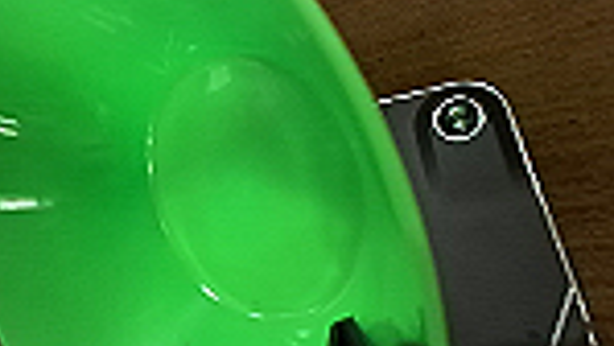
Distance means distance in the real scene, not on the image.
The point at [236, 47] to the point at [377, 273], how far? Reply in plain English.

Approximately 10.3cm.

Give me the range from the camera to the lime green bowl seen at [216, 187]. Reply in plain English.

Estimated at 17.0cm.

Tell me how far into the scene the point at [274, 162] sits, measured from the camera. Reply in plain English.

The camera is 15.6cm from the point at [274, 162].

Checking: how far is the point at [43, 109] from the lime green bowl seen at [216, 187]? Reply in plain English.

I'd say 8.4cm.

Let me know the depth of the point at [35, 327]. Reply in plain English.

16.5cm.

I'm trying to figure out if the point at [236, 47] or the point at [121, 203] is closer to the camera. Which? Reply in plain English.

Pretty sure it's the point at [236, 47].

